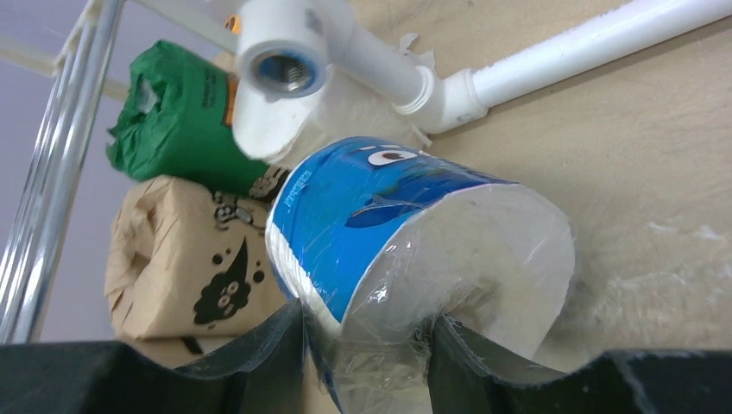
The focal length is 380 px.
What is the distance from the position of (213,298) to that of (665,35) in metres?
0.301

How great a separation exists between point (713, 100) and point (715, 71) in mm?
15

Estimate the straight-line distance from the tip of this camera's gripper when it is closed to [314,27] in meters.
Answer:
0.114

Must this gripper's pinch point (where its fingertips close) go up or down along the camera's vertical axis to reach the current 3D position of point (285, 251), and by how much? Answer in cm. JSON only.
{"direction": "up", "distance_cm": 2.0}

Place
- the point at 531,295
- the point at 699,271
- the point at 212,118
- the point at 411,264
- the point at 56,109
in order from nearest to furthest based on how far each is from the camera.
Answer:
the point at 411,264 < the point at 531,295 < the point at 699,271 < the point at 212,118 < the point at 56,109

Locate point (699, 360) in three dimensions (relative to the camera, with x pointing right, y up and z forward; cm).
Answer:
(2.8, -1.3, 3.2)

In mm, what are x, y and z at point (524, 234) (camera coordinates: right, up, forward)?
(53, -8, 130)

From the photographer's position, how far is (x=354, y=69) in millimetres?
200

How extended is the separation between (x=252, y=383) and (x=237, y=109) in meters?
0.250

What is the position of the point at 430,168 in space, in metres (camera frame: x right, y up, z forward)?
(0.021, 0.016, 0.136)

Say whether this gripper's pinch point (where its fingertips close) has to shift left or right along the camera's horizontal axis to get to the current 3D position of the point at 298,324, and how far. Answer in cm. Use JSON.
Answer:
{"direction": "left", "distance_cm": 2.0}

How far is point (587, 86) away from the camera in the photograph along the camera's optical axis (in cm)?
21.5

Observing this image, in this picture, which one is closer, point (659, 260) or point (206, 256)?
point (659, 260)

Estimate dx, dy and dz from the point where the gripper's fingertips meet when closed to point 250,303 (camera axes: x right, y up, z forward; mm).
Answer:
(-88, -32, 130)

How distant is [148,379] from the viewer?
0.040 m

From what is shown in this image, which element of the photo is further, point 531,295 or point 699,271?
point 699,271

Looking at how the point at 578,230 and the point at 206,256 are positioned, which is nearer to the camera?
the point at 578,230

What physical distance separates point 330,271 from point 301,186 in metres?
0.057

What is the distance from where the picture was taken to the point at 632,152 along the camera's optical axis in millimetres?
194

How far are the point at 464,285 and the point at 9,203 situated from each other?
2.484ft

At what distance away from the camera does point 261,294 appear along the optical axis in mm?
281

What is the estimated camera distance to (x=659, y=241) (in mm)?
179

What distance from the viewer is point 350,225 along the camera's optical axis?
0.126 metres

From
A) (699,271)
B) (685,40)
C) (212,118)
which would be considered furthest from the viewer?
(212,118)

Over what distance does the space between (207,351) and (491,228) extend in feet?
0.748

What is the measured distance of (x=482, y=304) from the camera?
0.438 ft

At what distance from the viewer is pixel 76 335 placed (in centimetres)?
63.4
